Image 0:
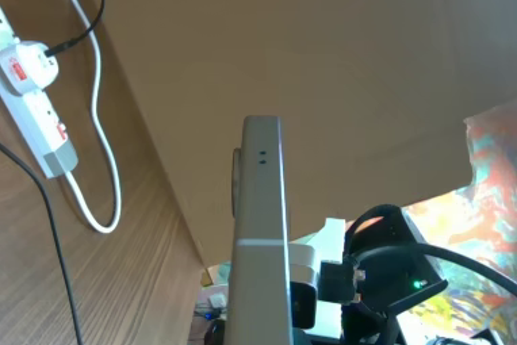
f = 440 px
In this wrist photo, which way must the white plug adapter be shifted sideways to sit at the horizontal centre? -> right
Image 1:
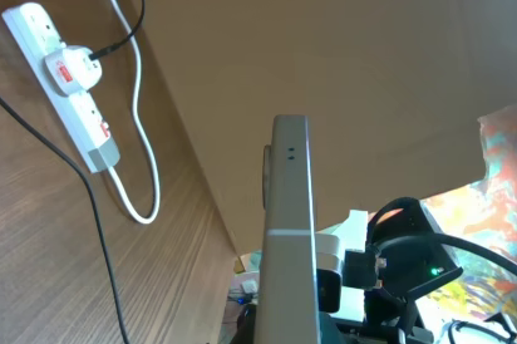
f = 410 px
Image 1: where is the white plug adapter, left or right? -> left
